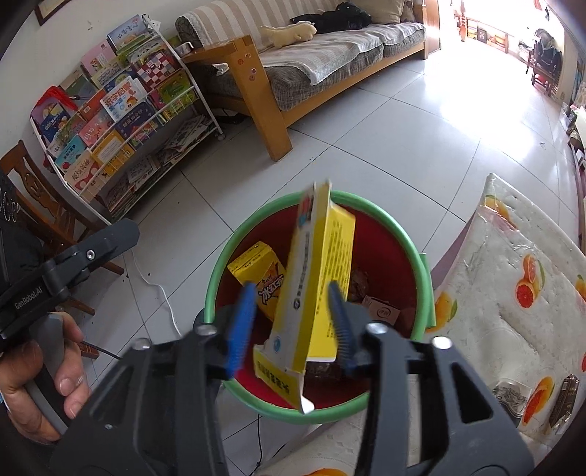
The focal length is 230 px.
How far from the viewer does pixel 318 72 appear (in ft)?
2.570

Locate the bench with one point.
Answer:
(513,256)

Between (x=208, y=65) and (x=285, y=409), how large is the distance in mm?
1423

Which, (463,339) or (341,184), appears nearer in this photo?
(463,339)

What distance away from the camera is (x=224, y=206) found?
3.170ft

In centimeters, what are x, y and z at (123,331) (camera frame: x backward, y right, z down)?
(-78.2, -81.6, 49.5)

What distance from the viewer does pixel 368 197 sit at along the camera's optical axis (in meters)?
0.801

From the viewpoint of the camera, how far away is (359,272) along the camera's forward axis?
13.47 inches

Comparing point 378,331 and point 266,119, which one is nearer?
point 378,331

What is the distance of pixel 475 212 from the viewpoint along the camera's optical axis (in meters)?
0.235

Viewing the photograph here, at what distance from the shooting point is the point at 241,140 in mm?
1202

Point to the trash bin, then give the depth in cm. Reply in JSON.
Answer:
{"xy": [421, 256], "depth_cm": 19.6}

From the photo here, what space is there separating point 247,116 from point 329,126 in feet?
1.935

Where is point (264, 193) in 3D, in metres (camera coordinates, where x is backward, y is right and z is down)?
(-0.939, -0.115, -0.151)

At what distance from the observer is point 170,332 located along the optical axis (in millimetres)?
727

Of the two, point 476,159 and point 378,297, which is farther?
point 476,159

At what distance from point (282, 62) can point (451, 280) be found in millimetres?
1005

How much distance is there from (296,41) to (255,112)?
0.673 metres

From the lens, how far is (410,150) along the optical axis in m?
0.865

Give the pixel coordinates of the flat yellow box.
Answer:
[322, 271]
